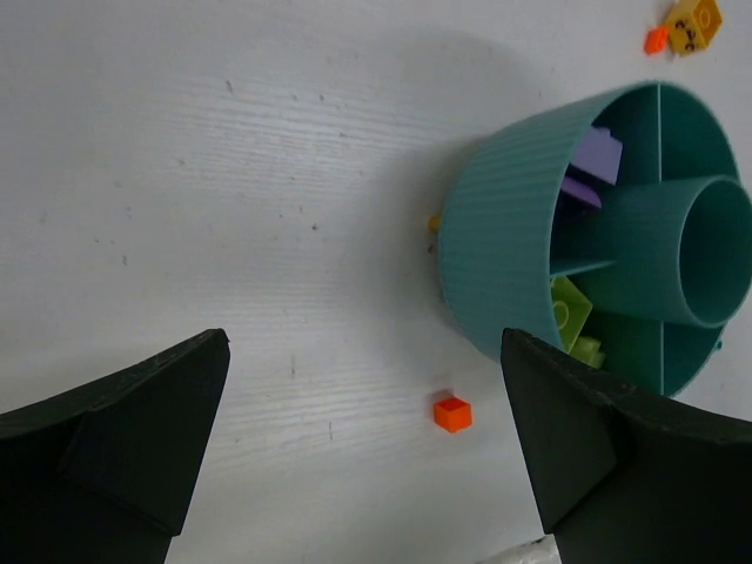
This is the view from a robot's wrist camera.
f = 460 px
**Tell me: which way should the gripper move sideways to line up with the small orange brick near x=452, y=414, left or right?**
Right.

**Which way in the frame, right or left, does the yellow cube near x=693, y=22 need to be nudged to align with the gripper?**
Left.

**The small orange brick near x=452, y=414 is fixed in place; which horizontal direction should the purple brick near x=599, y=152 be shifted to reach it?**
Left.

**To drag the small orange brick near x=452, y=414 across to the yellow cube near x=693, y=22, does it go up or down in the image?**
Up.

